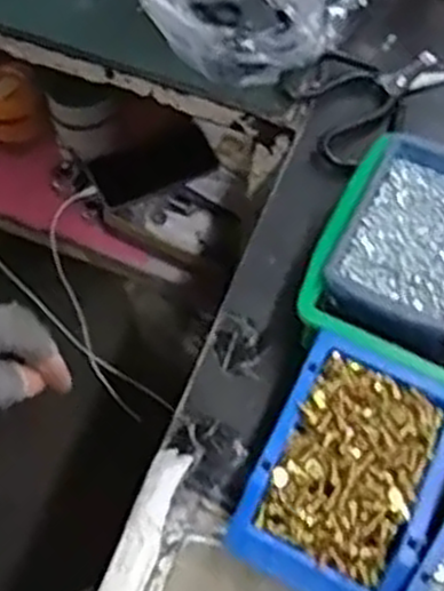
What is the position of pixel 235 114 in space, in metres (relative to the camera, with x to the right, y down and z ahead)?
(0.012, -0.163, 0.775)

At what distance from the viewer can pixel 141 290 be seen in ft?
4.462

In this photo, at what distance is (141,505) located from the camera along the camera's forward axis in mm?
624

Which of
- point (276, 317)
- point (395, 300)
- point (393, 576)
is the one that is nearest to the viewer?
point (393, 576)

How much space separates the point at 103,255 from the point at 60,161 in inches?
5.45

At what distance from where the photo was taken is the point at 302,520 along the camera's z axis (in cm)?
57.0

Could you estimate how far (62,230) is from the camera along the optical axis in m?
1.111

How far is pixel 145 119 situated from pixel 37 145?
154mm

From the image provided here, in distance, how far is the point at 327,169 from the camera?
0.744m

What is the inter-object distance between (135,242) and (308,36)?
1.507 ft

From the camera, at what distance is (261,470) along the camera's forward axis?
566mm

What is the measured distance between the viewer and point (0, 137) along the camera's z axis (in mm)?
1137

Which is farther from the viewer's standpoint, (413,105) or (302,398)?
(413,105)

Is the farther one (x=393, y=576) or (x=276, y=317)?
(x=276, y=317)

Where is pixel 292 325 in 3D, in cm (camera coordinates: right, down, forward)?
(5.4, 2.2, 69.3)

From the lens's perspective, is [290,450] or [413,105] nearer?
[290,450]

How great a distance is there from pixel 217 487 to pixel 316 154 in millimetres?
294

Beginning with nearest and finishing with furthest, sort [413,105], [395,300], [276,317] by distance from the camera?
[395,300] < [276,317] < [413,105]

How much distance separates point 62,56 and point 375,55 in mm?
296

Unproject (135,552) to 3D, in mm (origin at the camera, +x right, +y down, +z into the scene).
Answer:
(-60, 173, 607)

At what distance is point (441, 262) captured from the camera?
64.3 centimetres

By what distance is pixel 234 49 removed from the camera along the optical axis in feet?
2.432

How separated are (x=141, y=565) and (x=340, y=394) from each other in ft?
0.583
